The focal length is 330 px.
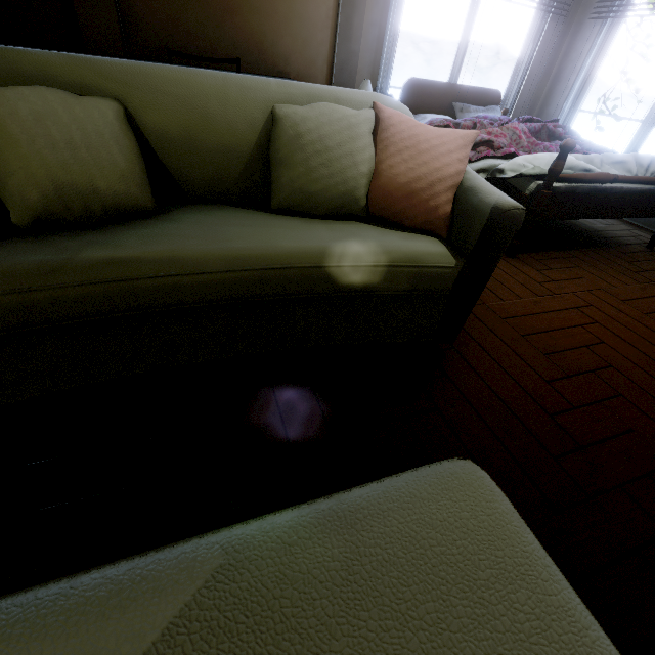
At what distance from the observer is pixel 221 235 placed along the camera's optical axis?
1.07 meters

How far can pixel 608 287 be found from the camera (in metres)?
2.23

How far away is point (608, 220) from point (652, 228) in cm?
40

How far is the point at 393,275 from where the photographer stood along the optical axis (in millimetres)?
1126

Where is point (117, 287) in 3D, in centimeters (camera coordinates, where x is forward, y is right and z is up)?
(87, -56, 11)

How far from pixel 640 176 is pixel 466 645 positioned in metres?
3.18

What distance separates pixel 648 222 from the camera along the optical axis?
3422 millimetres

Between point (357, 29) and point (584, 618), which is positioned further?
point (357, 29)

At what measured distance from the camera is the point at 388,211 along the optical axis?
1298 millimetres

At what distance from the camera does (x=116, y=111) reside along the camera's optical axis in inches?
40.6

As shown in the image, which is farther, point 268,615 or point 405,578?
point 405,578

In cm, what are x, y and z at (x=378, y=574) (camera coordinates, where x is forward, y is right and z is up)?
(48, 7, -37)

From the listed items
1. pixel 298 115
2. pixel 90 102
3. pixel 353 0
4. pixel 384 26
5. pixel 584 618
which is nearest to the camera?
pixel 584 618

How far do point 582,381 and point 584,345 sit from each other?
1.03 feet

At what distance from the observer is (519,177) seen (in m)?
2.32

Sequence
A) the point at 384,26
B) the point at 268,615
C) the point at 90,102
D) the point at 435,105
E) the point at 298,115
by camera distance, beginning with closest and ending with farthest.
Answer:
the point at 268,615, the point at 90,102, the point at 298,115, the point at 384,26, the point at 435,105

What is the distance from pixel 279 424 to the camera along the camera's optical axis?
110 centimetres

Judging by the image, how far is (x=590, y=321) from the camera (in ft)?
6.07

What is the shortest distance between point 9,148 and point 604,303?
2842 mm

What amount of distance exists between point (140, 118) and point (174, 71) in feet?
0.68

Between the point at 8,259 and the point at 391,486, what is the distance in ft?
3.49

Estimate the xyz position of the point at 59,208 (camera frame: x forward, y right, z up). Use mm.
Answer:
(942, -770, 343)

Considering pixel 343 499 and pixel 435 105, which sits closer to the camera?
pixel 343 499
